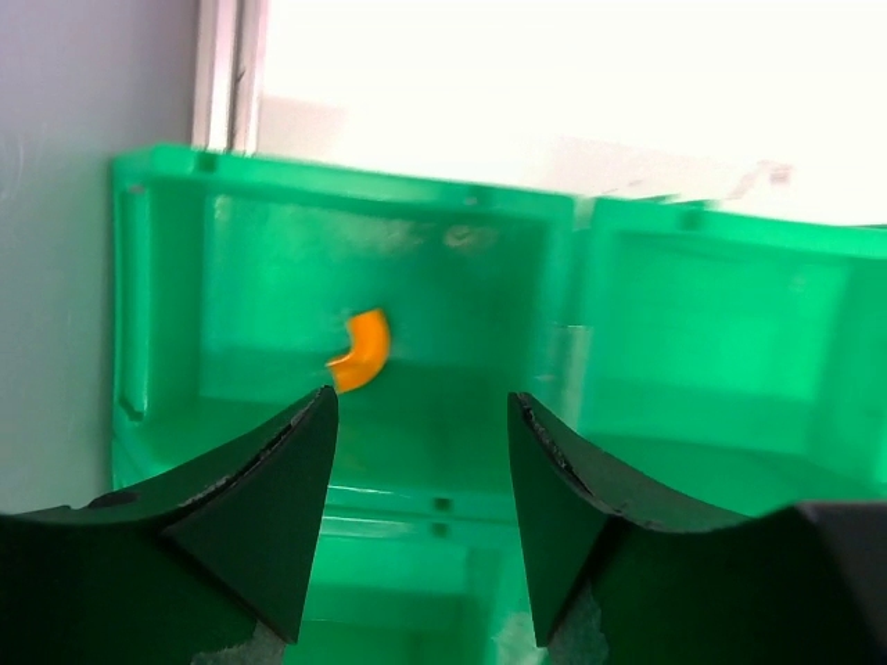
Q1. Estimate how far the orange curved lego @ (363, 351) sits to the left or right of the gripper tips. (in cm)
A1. Left 3.2cm

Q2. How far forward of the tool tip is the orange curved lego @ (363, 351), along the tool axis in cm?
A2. 7.6cm

